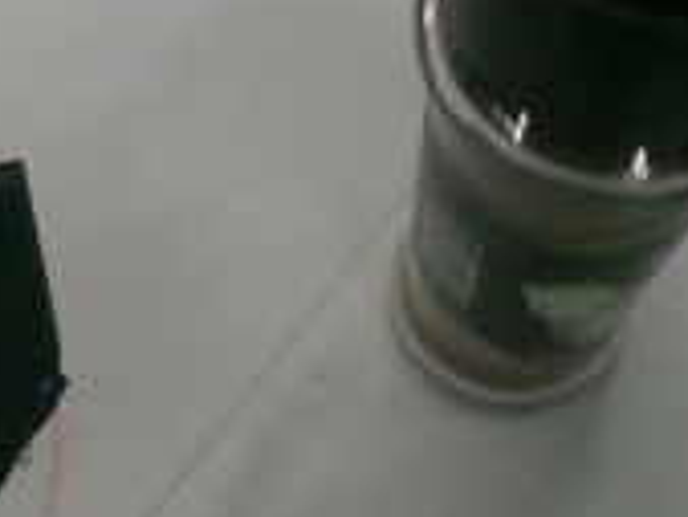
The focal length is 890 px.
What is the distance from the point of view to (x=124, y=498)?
0.482 feet

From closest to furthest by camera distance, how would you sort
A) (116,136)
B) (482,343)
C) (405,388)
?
(482,343), (405,388), (116,136)

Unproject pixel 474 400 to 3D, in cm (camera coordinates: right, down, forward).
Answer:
(2.3, 2.5, 15.2)

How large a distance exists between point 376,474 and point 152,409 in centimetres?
3.9

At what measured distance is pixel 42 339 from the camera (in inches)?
3.52

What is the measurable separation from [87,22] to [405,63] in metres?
0.066

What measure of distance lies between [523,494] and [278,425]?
1.68 inches

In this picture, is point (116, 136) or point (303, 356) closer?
point (303, 356)

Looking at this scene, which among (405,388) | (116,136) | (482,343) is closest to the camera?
(482,343)

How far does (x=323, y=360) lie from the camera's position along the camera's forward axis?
0.513ft

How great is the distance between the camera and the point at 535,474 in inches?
5.77

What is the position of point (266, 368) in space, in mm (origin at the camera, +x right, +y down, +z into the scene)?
(-13, 19, 156)

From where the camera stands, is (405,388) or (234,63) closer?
(405,388)

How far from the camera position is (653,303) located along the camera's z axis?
159mm

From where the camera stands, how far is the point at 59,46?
0.187 meters

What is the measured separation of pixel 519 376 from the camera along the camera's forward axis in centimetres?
14.0

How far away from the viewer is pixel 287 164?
17.4cm

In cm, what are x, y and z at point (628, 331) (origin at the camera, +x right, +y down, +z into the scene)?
(5.2, 1.3, 15.7)

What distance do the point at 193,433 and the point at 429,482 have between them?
0.133 feet

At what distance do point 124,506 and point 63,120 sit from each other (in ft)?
0.253

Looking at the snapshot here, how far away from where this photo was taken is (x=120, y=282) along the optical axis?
0.537 feet

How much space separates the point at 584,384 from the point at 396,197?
50 mm

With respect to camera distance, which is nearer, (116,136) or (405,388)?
(405,388)
